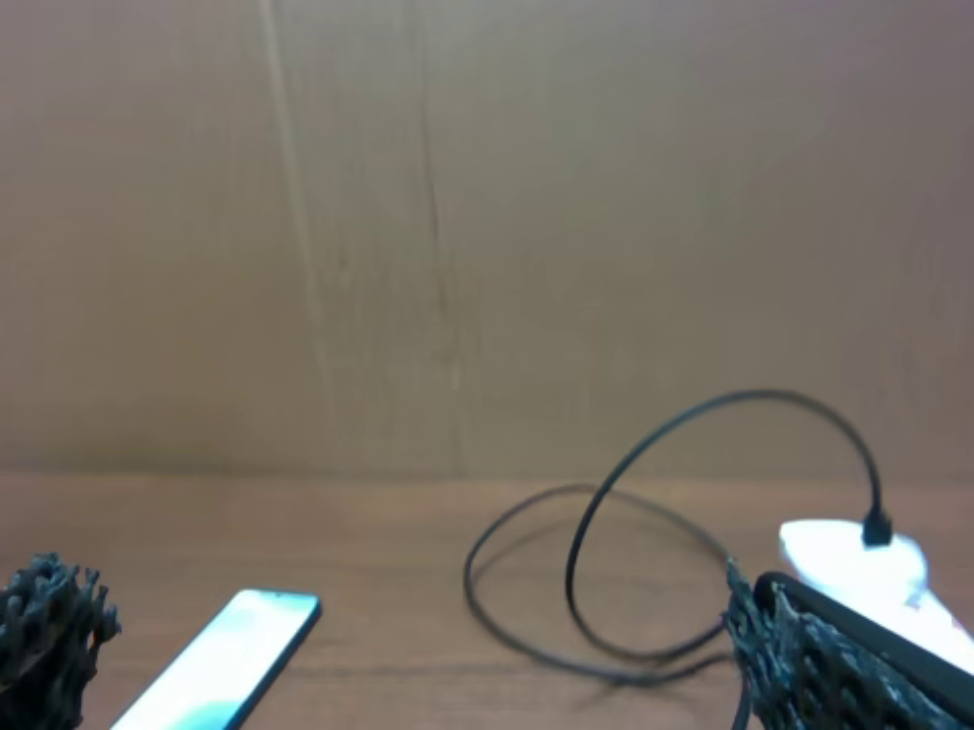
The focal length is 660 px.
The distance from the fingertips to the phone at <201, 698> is 383 millimeters.
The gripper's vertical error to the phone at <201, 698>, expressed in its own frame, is 287 millimeters down.
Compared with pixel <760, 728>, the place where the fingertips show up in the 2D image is higher.
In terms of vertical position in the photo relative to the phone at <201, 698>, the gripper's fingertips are further up.
